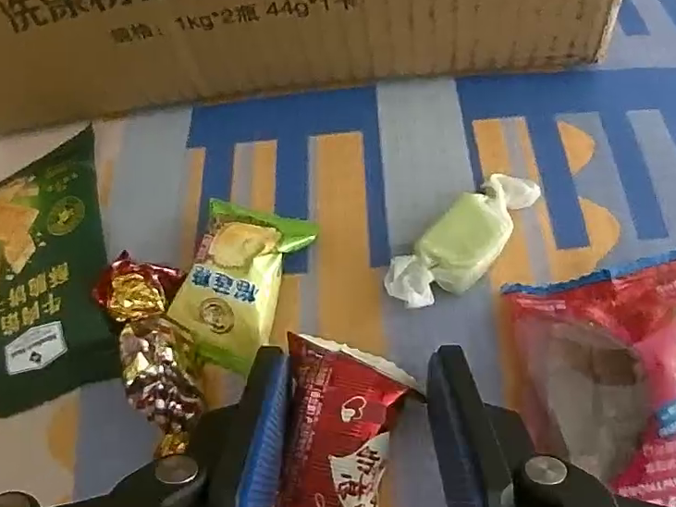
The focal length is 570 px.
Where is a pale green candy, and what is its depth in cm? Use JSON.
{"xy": [462, 257], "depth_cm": 13.4}
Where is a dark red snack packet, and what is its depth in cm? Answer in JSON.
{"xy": [338, 475], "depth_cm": 10.3}
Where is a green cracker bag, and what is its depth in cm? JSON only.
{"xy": [42, 285], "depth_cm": 14.1}
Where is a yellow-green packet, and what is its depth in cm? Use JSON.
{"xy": [236, 299], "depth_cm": 13.4}
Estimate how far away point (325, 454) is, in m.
0.105
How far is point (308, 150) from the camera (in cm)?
16.8
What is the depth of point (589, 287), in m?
0.127
